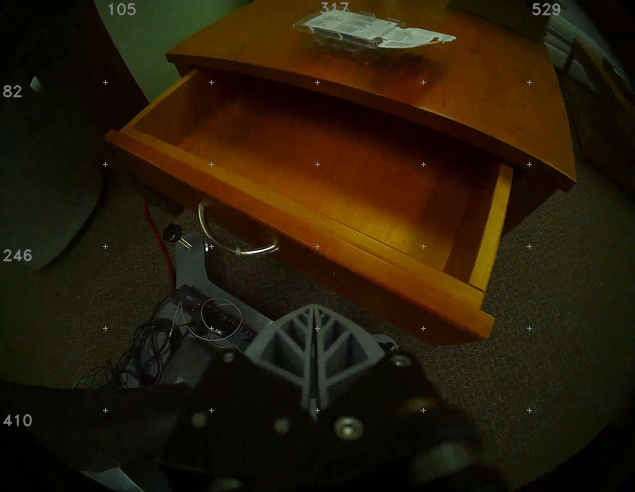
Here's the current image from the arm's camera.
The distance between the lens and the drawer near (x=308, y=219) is 20 centimeters.
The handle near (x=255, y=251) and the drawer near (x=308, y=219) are 7 centimeters apart.
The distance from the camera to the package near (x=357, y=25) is 24 centimeters.
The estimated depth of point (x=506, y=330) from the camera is 66 centimeters.
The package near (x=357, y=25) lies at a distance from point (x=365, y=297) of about 30 centimeters.
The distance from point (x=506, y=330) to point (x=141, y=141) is 98 centimeters.
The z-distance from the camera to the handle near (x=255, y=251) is 23 centimeters.
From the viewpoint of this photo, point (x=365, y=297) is 21 centimeters away.
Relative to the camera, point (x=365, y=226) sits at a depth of 28 centimeters.
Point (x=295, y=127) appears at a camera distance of 35 centimeters.
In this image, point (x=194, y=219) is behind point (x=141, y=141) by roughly 66 centimeters.
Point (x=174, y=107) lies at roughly 32 centimeters from the camera.
